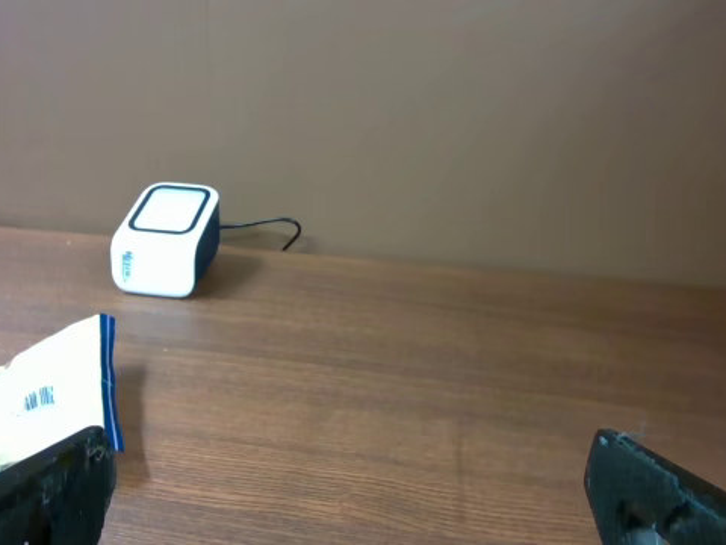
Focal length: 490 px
**Compute the depth of the point at 430,38 in camera coordinates. Give it in millimeters. No need to be exact. Say it as you would aloud.**
Five hundred twenty-seven millimetres

**Range to the point at 124,76 (millimeters)? No need to be exact. Say it as you would aloud.**
Five hundred sixty-five millimetres

**Is the point at 117,332 more in the foreground than the point at 244,217?**
Yes

**Tell me: the point at 575,37 or the point at 611,500, which is nearer the camera?**
The point at 611,500

**How far is the point at 108,77 from where the picture was taken (millimeters)? No need to be exact. Say it as you would aloud.**
Five hundred sixty-seven millimetres

**Distance between the point at 117,332 and the point at 430,38 please
Give it in millimeters. No need to be exact. Say it as you would aloud.**
Four hundred thirty-four millimetres

